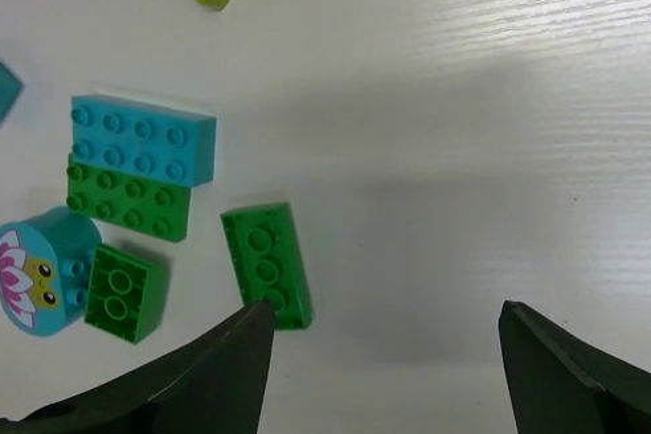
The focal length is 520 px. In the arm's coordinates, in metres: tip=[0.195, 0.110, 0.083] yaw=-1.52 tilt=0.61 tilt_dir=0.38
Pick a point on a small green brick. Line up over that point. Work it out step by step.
Small green brick: pixel (260, 233)
Going straight down, the gripper lands at: (434, 221)
Gap right in the picture ≈ -0.083 m
Gap up in the picture ≈ -0.007 m
Picture right, in the arm's axes = (cos(yaw), sin(yaw)) = (cos(-1.52), sin(-1.52)) = (0.051, -0.999)
Picture up, in the arm's axes = (-sin(yaw), cos(yaw)) = (0.999, 0.051)
Move = gap right * picture right + gap up * picture up = -0.083 * (0.051, -0.999) + (-0.007) * (0.999, 0.051) = (-0.011, 0.083) m
New position = tip + move = (0.195, 0.110) + (-0.011, 0.083) = (0.184, 0.193) m
Distance to move = sqrt((-0.011)^2 + 0.083^2) = 0.084 m
Lined up before the move (within 0.02 m)? 0.084 >= 0.02, so no
